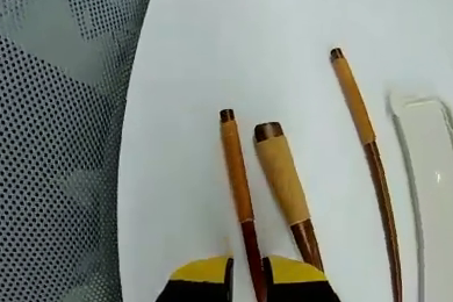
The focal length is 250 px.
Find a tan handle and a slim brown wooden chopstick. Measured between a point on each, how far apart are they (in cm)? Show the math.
Tan handle: pixel (273, 150), depth ≈ 12.9 cm
Slim brown wooden chopstick: pixel (356, 106), depth ≈ 13.4 cm
Difference in the image plane ≈ 5.7 cm
Depth difference = 13.4 - 12.9 = 0.5 cm
Total distance = √(difference in the image plane² + depth difference²) = √(5.7² + 0.5²) = 5.7 cm
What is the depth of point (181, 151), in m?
0.134
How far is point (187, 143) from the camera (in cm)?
13.5
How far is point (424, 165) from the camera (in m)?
0.129
